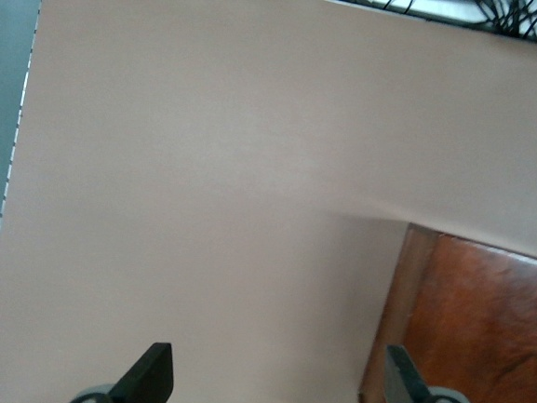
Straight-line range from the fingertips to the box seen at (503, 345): 39.7 cm.
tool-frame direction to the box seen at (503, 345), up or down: Down.
